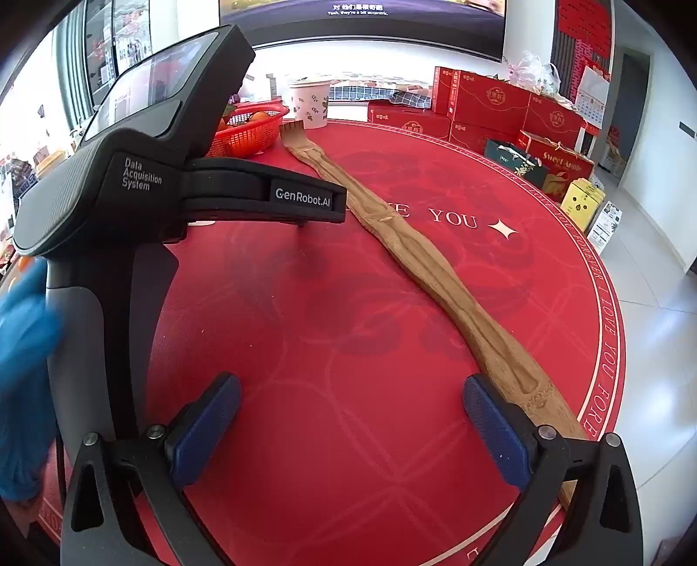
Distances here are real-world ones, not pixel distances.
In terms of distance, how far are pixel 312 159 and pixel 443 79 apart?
135.4 cm

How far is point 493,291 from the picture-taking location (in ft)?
0.497

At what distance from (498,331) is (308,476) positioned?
113 mm

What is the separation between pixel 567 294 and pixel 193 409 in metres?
0.232

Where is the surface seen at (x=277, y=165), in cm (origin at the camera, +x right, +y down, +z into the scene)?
(-8.4, -15.1, 27.2)

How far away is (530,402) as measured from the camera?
9.8 centimetres

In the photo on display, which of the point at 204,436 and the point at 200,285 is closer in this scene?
the point at 204,436

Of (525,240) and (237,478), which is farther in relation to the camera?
(525,240)

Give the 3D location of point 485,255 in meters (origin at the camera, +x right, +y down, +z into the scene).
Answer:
(0.096, -0.030, 0.174)

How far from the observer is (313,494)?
0.276 ft

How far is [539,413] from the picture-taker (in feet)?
0.309

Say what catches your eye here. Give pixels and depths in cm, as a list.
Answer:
- back scratcher (436,270): 15.1 cm
- red basket (248,131): 25.3 cm

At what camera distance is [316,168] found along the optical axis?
250 mm

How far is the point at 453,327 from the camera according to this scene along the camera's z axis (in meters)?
0.136

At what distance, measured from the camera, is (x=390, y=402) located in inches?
4.36

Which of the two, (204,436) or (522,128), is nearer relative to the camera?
(204,436)

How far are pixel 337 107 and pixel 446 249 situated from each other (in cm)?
158.2

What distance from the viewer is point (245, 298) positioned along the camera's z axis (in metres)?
0.147
